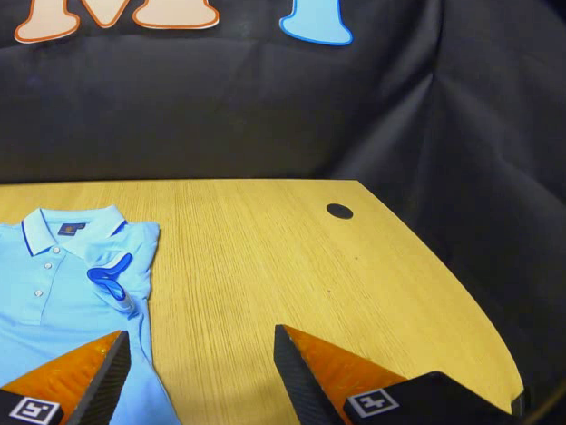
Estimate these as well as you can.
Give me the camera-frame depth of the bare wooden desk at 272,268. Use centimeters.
Somewhere near 39.0 cm.

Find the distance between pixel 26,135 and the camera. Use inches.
14.3 in.

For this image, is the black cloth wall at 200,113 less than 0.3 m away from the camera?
No.

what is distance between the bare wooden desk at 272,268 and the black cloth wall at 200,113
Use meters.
Roughly 0.336 m in a straight line.

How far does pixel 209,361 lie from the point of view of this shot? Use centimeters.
It's roughly 24.7 cm from the lens.

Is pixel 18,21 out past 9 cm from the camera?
Yes.

